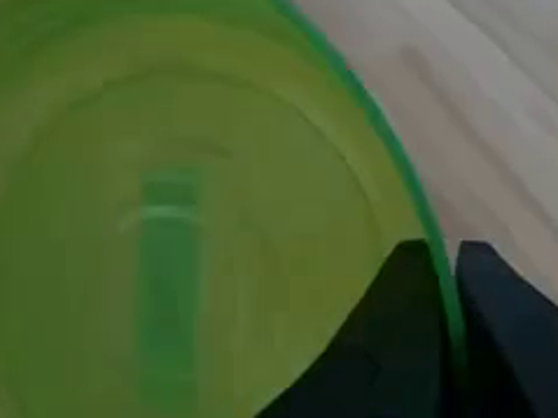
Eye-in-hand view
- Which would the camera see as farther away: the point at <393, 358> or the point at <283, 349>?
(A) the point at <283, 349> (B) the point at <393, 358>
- A
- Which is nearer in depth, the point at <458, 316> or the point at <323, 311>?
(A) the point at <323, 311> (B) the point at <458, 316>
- B
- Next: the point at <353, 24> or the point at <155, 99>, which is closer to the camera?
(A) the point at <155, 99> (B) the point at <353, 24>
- A
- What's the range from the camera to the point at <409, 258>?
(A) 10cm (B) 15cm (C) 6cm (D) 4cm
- A
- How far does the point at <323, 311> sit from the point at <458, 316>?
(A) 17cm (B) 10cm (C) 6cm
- C
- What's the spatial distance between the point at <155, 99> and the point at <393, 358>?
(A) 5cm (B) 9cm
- B
